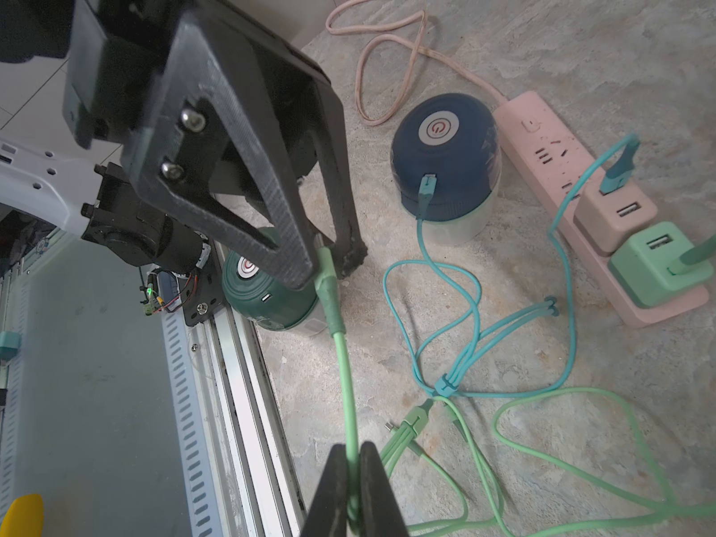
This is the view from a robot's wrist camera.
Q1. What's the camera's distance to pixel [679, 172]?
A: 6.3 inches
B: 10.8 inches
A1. B

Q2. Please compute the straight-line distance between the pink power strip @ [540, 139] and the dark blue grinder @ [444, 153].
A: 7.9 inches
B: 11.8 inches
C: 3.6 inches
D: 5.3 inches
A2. D

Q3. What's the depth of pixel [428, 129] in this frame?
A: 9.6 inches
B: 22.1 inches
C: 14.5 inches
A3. A

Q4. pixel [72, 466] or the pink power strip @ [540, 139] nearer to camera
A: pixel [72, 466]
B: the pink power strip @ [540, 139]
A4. B

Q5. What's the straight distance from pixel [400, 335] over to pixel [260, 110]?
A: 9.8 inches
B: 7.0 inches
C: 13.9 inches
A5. A

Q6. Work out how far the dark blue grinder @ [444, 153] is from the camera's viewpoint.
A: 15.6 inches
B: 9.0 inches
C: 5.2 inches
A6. B

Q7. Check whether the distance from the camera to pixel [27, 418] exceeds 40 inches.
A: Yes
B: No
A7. B

